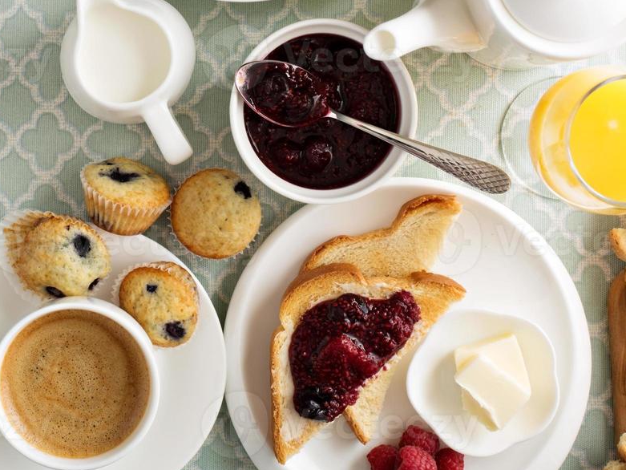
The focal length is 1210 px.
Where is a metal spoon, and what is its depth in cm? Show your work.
Location: (314, 107)
Edges: (237, 74), (509, 187)
Apparent size = √((509 − 237)² + (187 − 74)²) = 295 px
Actual size ≈ 15.2 cm
Distance = focal length × actual size ÷ apparent size = 1210 × 15.2 ÷ 295 = 62.3 cm
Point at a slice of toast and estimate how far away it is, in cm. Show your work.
Location: (324, 291)
Edges: (272, 400), (425, 272)
Apparent size = √((425 − 272)² + (400 − 272)²) = 199 px
Actual size ≈ 10.8 cm
Distance = focal length × actual size ÷ apparent size = 1210 × 10.8 ÷ 199 = 65.7 cm
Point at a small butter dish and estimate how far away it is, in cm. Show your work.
Location: (448, 393)
Edges: (408, 374), (559, 390)
Apparent size = √((559 − 408)² + (390 − 374)²) = 152 px
Actual size ≈ 8.3 cm
Distance = focal length × actual size ÷ apparent size = 1210 × 8.3 ÷ 152 = 66.1 cm
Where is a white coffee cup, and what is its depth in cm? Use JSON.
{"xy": [8, 430], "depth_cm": 61.0}
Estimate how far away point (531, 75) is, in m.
0.69
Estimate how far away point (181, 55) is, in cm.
63.6
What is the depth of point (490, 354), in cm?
65.3
